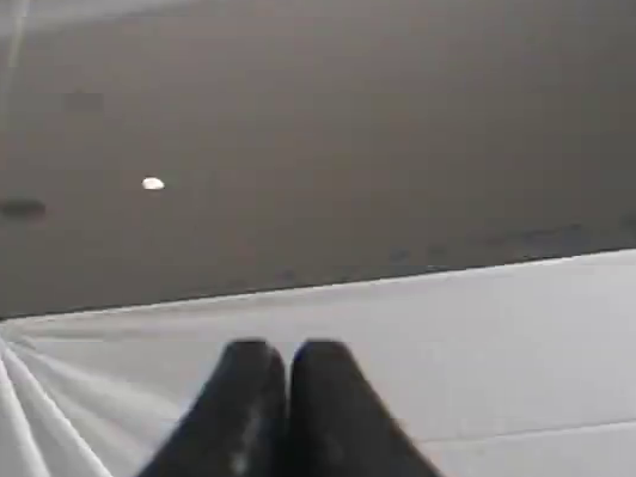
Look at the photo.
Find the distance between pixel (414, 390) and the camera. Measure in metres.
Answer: 1.44 meters
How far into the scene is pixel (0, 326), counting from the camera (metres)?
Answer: 1.61 meters
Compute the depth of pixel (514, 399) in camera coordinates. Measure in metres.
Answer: 1.41 meters
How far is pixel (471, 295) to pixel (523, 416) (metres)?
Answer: 0.18 meters
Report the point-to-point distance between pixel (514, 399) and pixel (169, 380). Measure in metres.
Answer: 0.48 meters
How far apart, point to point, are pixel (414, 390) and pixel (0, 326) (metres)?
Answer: 0.63 meters
